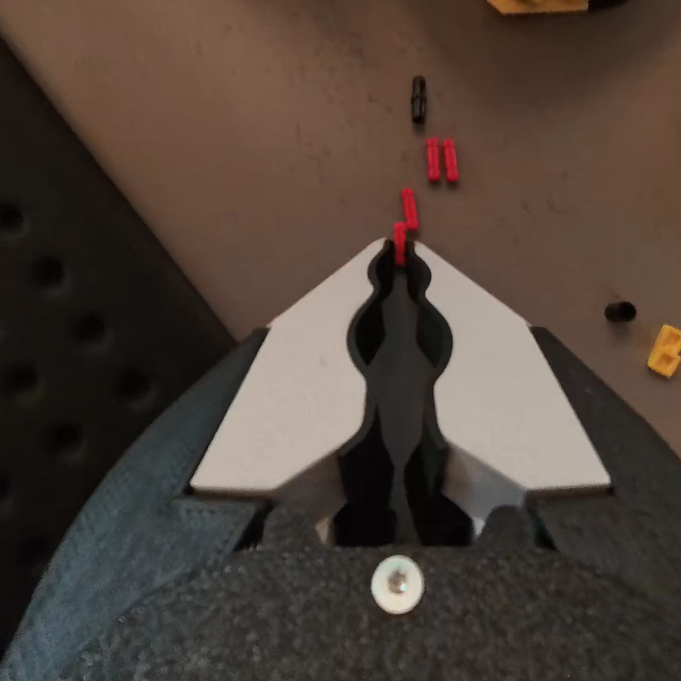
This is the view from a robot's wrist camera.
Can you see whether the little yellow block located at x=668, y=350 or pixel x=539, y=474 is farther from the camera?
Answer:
little yellow block located at x=668, y=350
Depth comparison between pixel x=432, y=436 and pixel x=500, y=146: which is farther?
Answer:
pixel x=500, y=146
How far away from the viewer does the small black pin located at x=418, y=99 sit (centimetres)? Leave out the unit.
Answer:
14.4
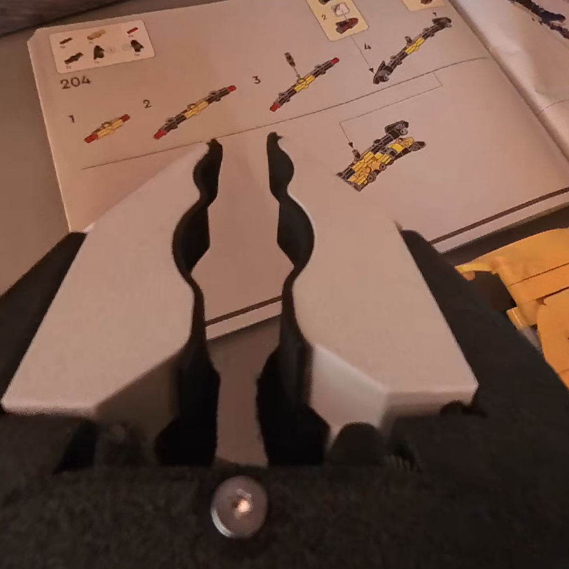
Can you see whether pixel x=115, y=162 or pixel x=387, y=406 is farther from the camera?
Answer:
pixel x=115, y=162
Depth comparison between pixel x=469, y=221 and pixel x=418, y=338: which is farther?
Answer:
pixel x=469, y=221
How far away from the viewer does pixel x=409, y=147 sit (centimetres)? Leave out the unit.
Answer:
24.6
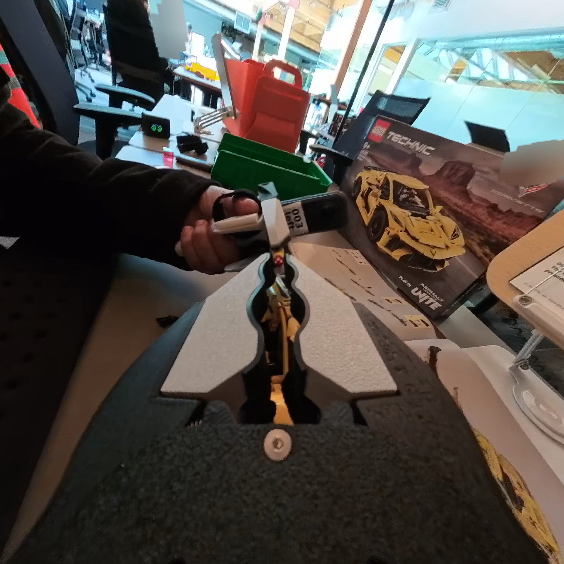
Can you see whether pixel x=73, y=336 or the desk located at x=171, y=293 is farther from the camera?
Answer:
desk located at x=171, y=293
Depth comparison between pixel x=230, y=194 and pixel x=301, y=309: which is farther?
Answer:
pixel x=230, y=194
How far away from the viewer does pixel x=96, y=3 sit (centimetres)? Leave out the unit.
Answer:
352.6
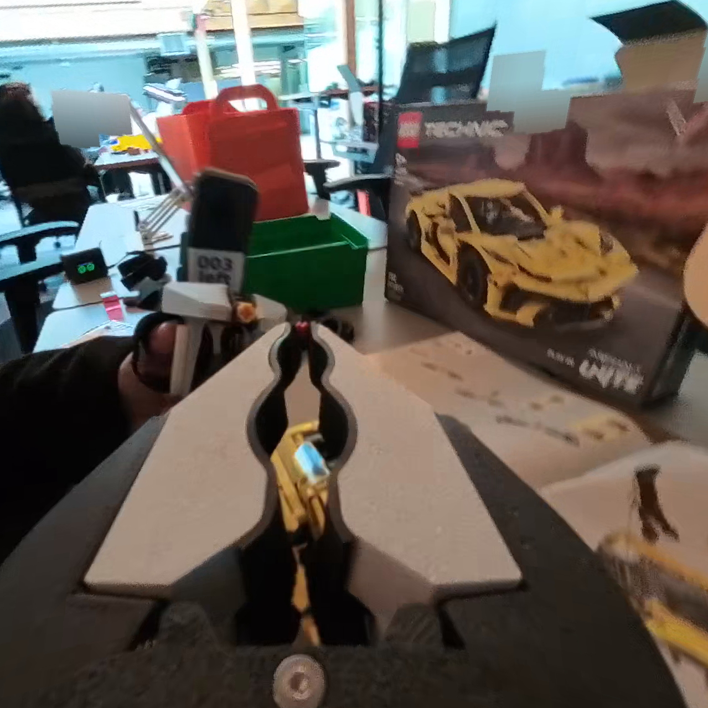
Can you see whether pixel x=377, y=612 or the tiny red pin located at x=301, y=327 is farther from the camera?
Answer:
tiny red pin located at x=301, y=327
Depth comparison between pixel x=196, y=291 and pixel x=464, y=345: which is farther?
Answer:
pixel x=464, y=345
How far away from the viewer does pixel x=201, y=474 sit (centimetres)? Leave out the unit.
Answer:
7.8
